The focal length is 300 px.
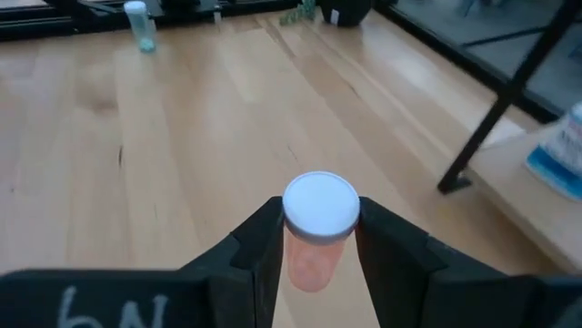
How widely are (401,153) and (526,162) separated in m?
0.108

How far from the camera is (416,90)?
1.334ft

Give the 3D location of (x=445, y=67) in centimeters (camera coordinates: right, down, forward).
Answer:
(24.2, -14.5, 45.2)

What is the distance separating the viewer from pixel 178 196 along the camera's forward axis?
26.9 centimetres

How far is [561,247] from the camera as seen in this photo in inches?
8.05

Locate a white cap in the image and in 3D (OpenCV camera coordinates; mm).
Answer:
[314,231], at (8, 22, 94)

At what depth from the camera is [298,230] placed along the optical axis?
0.312 ft

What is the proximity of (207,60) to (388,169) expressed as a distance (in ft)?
0.978

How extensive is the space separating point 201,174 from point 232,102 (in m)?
0.118

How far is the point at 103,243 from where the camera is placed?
23.4 centimetres

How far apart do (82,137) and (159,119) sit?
80mm

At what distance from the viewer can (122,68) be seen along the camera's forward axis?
402 millimetres

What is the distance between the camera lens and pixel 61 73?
1.269ft

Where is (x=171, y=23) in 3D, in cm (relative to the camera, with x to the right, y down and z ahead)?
(-19.5, -22.9, 48.3)

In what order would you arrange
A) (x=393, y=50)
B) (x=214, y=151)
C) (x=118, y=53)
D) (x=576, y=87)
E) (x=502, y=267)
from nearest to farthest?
(x=502, y=267) < (x=214, y=151) < (x=118, y=53) < (x=393, y=50) < (x=576, y=87)

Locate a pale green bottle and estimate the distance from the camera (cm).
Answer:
[137, 26], 40.7 cm

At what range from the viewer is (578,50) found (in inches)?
96.90

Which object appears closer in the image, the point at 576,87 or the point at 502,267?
the point at 502,267

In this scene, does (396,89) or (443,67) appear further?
(443,67)
